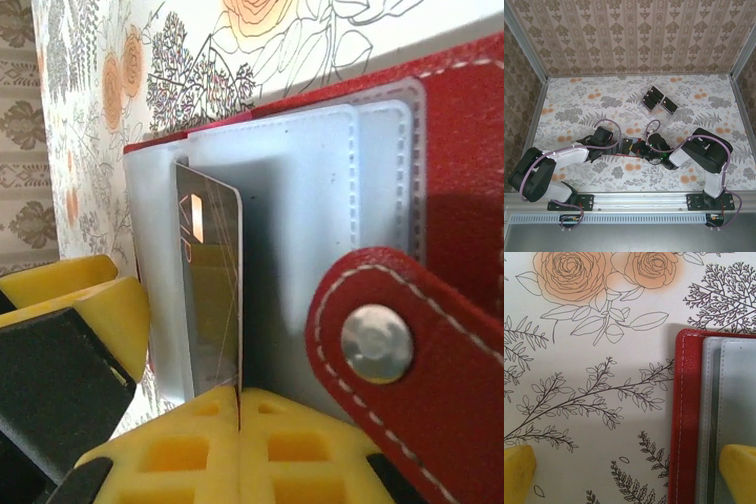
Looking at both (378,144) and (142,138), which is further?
(142,138)

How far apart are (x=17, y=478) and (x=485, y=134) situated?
5.92 inches

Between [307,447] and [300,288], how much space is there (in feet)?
0.094

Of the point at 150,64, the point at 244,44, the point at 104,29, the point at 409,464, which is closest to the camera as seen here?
the point at 409,464

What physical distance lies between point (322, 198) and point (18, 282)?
0.666 feet

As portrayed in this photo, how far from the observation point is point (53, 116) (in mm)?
428

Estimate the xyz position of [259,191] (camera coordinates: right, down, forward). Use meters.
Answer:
(0.002, -0.013, 0.087)

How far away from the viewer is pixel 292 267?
8.2 centimetres

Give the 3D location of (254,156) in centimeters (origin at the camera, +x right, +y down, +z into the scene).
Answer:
(0.0, -2.0, 8.7)

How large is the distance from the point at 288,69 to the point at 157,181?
0.188ft

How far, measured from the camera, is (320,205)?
7.4cm

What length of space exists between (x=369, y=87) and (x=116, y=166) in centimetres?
18.7

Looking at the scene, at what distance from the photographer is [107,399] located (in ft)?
0.416

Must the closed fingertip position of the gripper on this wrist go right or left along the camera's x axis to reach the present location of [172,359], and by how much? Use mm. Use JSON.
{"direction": "left", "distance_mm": 24}

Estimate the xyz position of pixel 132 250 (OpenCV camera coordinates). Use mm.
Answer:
(-63, -1, 212)

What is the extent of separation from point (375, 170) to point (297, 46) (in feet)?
0.126

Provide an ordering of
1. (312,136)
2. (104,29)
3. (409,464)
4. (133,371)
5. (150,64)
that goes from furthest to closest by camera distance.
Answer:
(104,29)
(150,64)
(133,371)
(312,136)
(409,464)

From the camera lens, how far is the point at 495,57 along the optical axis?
0.157 feet

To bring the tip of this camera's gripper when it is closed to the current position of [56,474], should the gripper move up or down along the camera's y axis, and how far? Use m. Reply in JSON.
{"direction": "down", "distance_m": 0.032}

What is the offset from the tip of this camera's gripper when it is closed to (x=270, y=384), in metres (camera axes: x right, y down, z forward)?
(0.007, -0.006, 0.000)

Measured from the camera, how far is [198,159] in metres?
0.105

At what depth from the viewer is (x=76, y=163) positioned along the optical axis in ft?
1.104

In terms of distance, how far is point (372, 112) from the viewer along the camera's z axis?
0.204 ft

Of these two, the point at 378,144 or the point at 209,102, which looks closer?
the point at 378,144

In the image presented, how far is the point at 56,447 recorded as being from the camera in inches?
4.70

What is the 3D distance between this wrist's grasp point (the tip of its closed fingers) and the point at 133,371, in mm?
54

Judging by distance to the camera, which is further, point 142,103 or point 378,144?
point 142,103
